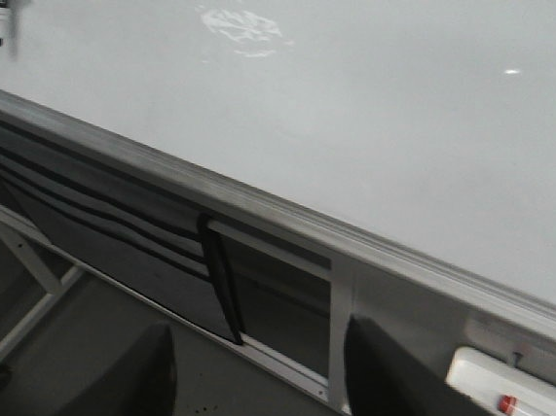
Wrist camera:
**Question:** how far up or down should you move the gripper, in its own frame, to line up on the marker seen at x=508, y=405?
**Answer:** down: 7.2 in

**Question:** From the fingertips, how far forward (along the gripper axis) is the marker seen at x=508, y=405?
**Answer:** about 7.4 in

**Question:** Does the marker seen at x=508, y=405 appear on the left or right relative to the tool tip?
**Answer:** right

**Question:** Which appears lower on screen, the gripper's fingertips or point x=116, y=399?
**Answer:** point x=116, y=399

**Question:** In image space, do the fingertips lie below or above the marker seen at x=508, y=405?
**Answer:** above

